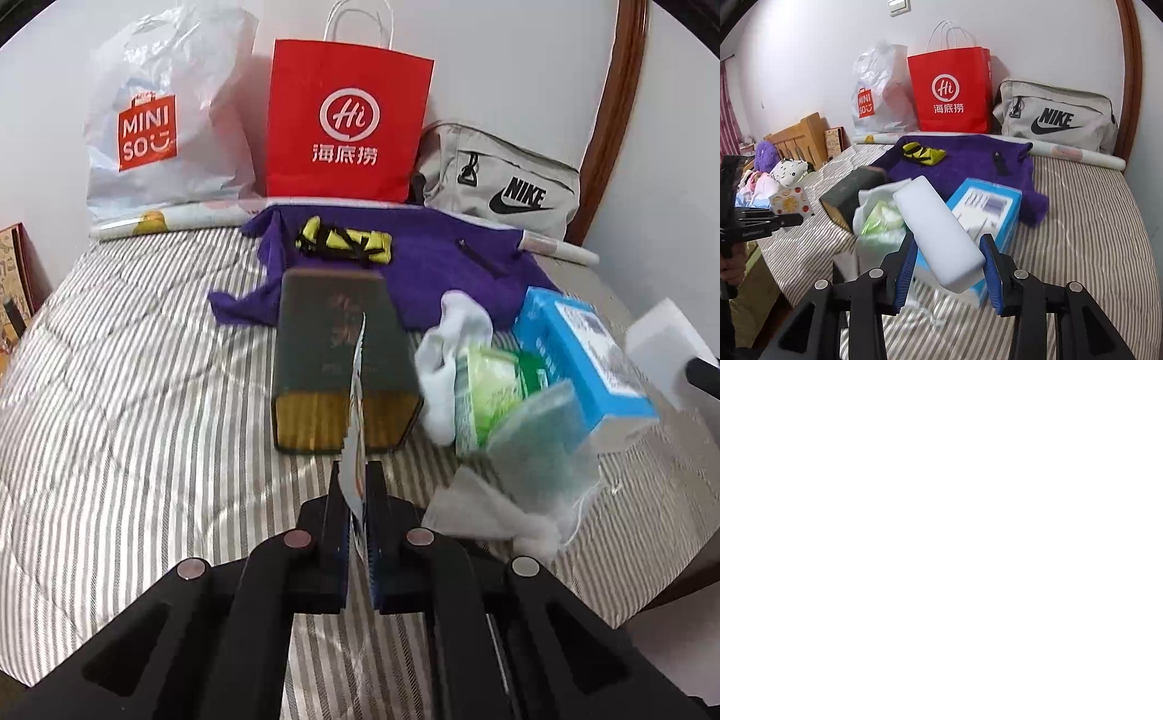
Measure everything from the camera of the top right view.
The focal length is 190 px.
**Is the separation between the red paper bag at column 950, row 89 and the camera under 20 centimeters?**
no

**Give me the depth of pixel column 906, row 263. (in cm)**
8.3 centimeters

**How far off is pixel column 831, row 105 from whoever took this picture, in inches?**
33.6 inches

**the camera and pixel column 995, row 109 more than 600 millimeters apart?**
no

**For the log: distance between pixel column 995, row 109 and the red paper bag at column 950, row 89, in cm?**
14.5 centimeters

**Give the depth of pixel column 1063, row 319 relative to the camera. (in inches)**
1.8 inches

